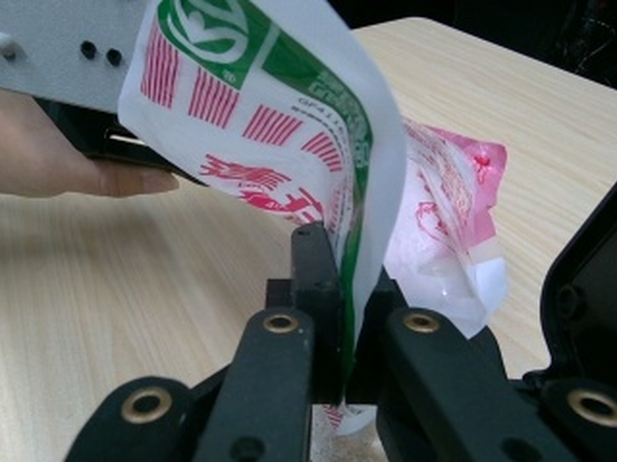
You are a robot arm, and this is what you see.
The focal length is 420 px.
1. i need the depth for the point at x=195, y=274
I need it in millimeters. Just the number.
263
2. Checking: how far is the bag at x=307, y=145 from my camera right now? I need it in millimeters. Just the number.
89
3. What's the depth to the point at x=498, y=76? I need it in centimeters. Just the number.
47.9
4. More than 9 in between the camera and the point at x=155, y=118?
no
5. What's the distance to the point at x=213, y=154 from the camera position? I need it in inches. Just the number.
4.0
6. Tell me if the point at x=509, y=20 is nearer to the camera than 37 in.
no
